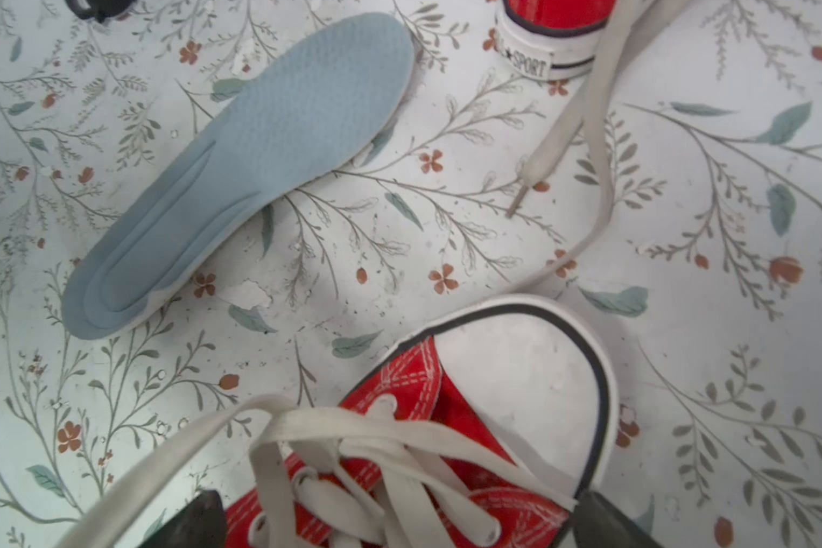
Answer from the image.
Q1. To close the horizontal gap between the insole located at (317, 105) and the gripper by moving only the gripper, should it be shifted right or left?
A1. left

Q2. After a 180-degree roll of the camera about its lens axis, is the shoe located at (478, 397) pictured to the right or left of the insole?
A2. left

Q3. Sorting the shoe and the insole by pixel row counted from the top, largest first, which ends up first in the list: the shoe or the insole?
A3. the shoe

